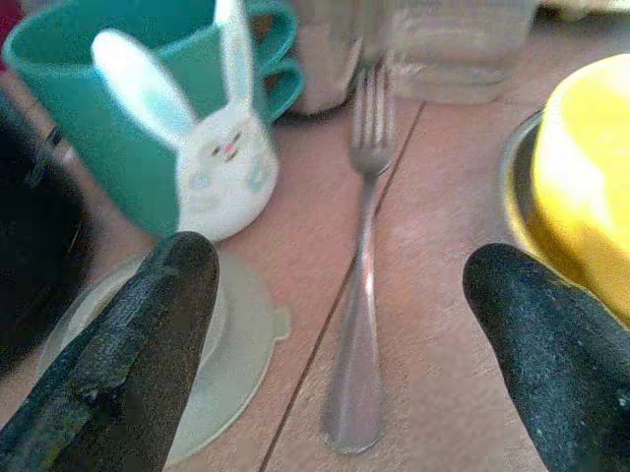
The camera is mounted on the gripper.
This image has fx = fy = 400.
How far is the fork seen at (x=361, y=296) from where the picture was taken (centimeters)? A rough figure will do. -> 16 centimeters
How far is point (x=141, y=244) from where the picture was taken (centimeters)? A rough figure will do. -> 19 centimeters
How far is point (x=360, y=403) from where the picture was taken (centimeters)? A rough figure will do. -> 14 centimeters
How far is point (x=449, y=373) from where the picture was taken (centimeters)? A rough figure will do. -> 14 centimeters
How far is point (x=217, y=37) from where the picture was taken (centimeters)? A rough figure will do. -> 12 centimeters
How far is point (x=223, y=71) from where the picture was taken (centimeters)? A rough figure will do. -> 13 centimeters
